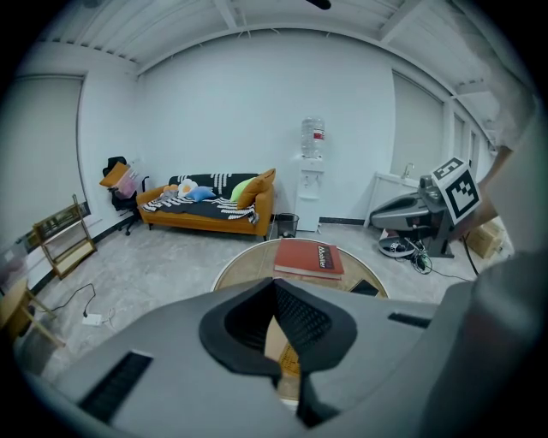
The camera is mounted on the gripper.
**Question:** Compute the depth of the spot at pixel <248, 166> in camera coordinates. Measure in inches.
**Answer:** 64 in

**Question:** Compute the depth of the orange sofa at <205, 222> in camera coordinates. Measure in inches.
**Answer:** 46 in

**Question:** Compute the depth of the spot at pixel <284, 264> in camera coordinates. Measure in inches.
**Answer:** 17 in

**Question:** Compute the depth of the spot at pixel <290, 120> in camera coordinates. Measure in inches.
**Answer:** 53 in

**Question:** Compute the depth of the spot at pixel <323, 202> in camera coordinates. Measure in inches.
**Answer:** 68 in

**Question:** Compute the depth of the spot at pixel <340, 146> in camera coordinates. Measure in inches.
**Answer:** 56 in

